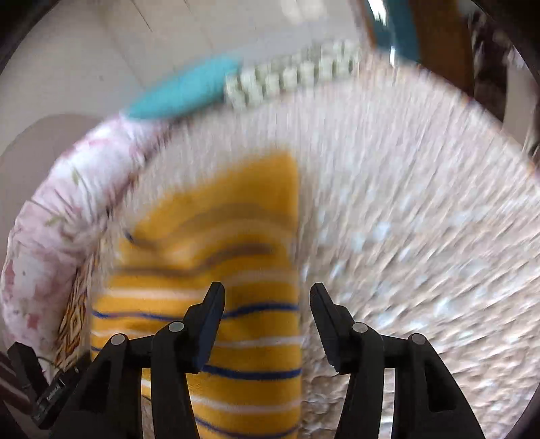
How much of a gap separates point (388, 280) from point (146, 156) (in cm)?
71.9

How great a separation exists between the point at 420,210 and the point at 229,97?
0.552 meters

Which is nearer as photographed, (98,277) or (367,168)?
(367,168)

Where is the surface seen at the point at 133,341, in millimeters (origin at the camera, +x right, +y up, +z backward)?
(-57, -47, -67)

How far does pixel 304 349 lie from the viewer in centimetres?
14.5

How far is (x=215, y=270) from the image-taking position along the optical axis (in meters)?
0.190

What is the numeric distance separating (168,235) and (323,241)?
17.7 cm

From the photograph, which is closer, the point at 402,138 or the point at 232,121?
the point at 402,138

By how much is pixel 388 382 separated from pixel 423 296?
0.075 meters

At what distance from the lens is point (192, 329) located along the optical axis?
3.02 inches

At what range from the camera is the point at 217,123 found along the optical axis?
492 millimetres

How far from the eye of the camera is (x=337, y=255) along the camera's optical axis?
0.598 ft

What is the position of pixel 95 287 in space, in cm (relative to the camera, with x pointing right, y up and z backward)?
(-33.6, -10.7, -29.5)

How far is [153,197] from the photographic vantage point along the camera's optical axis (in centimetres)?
38.4

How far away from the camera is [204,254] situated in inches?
8.06

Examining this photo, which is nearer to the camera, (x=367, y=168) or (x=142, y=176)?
(x=367, y=168)

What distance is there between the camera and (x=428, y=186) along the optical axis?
18.2cm
